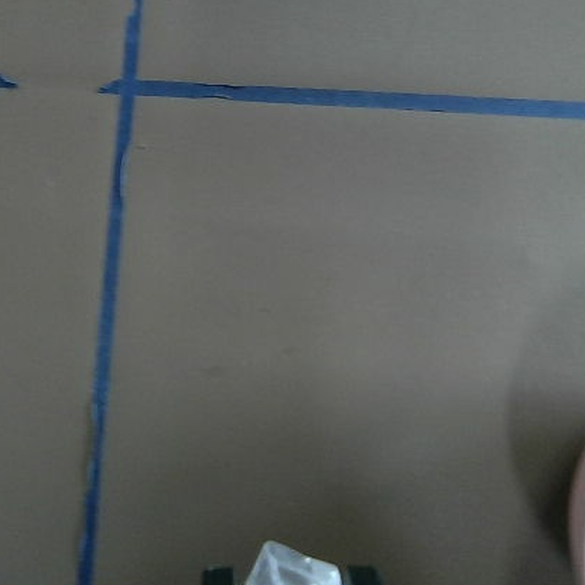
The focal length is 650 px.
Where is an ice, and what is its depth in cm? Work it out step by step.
Pixel: (281, 572)
Endpoints: (253, 568), (337, 568)
Apparent size = 337 - 253 = 84 px
Actual size ≈ 2.4 cm
Depth = focal length * actual size / apparent size = 650 * 2.4 / 84 = 18.6 cm
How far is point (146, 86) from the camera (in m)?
0.41
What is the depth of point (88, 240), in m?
0.41
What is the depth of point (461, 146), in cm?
38.7
